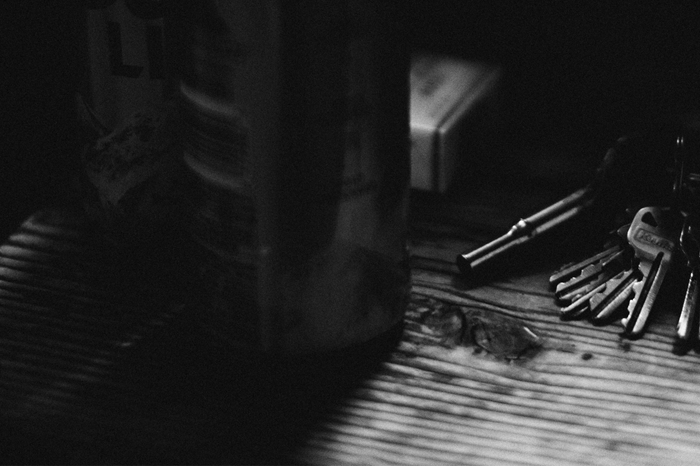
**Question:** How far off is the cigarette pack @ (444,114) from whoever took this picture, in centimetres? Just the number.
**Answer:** 61.2

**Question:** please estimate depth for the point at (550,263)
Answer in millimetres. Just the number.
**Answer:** 574

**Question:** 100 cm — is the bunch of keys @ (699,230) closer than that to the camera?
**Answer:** Yep

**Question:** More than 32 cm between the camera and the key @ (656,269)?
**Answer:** Yep

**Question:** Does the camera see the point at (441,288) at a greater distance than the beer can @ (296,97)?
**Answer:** Yep

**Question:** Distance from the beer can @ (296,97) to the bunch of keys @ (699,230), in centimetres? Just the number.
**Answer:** 14.7

